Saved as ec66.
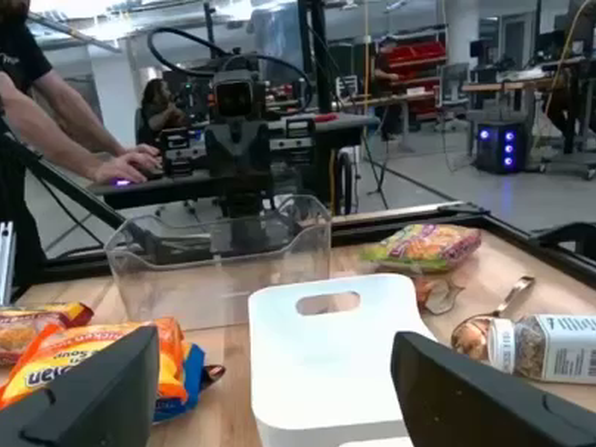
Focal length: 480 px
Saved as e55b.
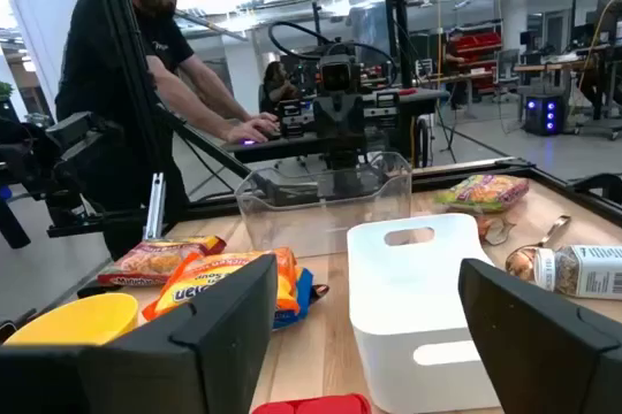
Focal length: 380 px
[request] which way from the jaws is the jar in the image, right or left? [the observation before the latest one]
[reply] right
